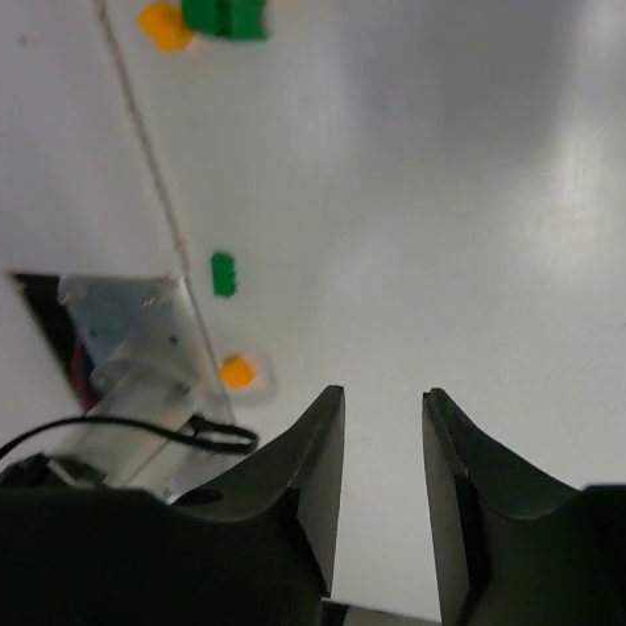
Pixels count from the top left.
Laterally, the green lego seen at (x=237, y=20) lies away from the gripper tips by 5.5 cm left.
The forward offset of the green lego seen at (x=237, y=20) from the gripper's fingertips along the tool axis is 13.8 cm.
